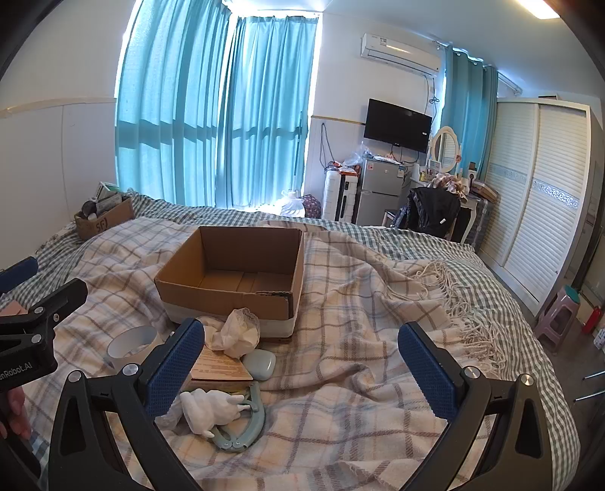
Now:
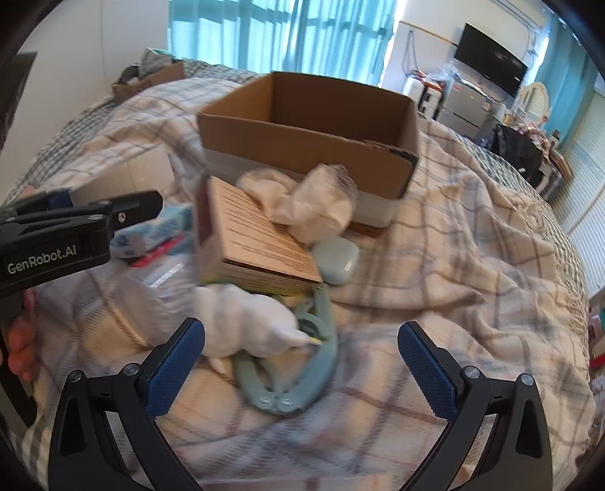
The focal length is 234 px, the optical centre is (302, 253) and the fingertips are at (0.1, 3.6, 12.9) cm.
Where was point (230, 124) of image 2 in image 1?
[176, 288]
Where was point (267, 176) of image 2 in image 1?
[203, 323]
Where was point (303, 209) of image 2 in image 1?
[227, 339]
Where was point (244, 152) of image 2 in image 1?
[188, 304]
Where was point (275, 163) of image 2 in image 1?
[208, 310]
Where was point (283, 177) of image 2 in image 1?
[213, 321]
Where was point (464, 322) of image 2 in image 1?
[352, 384]
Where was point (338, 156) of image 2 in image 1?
[242, 303]
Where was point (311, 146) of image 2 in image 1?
[227, 298]
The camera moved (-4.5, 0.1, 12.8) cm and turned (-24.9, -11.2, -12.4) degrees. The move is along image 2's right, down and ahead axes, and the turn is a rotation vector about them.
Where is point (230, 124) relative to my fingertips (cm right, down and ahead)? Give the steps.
Same point in image 1: (176, 288)
Lens distortion: too large to triangulate
Depth by eye ≈ 18.3 cm
Right of the camera ≈ -6.6 cm
Down from the camera ≈ -11.8 cm
From the fingertips = (right, down, depth) - fingertips = (-6.6, -11.8, 18.3) - (0.1, 3.6, 12.9) = (-6.7, -15.4, 5.4) cm
Would closing now pinch that exact spot? no
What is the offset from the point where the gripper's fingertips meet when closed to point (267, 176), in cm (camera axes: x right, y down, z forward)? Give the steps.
Same point in image 1: (203, 323)
Lens distortion: too large to triangulate
Depth by eye ≈ 19.2 cm
Right of the camera ≈ -3.0 cm
Down from the camera ≈ -6.6 cm
From the fingertips = (right, down, depth) - fingertips = (-3.0, -6.6, 19.2) - (0.1, 3.6, 12.9) = (-3.1, -10.2, 6.3) cm
Would closing now pinch that exact spot? no
